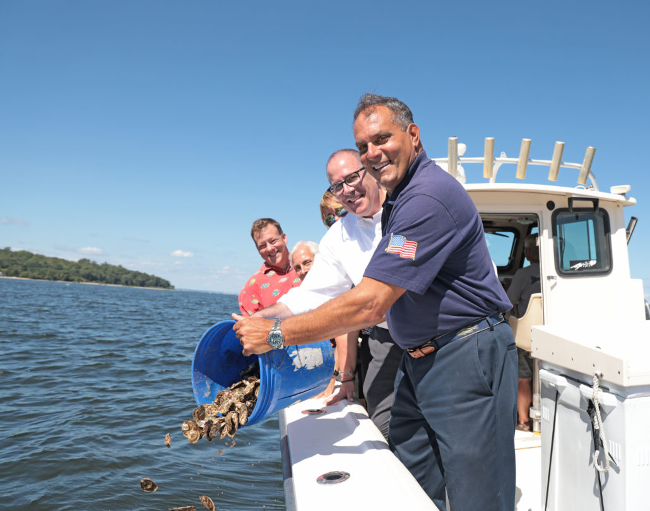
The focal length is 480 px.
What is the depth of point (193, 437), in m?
2.33
